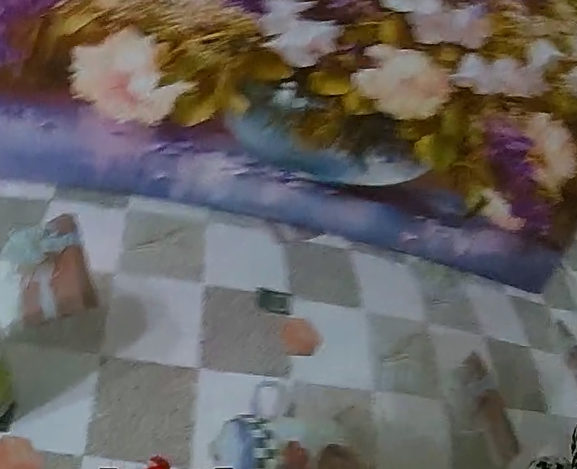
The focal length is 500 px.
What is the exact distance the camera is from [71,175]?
0.366 m

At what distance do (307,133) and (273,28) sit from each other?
0.085 metres

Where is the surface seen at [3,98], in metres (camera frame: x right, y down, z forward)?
(-0.202, -0.114, 0.322)

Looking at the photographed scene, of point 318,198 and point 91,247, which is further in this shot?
point 318,198

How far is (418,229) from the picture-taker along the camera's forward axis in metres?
0.435

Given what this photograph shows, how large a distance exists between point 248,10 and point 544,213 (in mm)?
319

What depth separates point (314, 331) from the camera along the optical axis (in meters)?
0.346

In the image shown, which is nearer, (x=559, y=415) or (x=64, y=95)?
(x=64, y=95)

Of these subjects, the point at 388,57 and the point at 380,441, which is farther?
the point at 388,57

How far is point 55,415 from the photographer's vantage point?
0.242 metres

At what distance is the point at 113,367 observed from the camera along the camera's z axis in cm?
27.6

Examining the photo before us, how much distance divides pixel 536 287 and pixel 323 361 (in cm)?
29.6

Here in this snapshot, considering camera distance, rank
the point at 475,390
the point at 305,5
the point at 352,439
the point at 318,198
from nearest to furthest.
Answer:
the point at 352,439 < the point at 305,5 < the point at 475,390 < the point at 318,198

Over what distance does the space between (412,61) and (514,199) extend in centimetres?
16.1

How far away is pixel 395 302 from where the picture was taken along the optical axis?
15.54 inches

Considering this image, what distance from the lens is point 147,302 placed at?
317 millimetres

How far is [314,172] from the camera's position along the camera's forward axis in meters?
0.397

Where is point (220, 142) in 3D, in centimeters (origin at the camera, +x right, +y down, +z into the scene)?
(-4.8, -7.1, 37.3)

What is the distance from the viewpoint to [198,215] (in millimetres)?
391

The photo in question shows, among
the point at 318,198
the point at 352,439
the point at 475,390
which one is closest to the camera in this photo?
the point at 352,439

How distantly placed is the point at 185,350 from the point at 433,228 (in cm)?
25.2

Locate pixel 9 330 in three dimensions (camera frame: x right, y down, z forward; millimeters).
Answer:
(-171, 55, 268)

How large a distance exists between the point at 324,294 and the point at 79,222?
19.1 centimetres
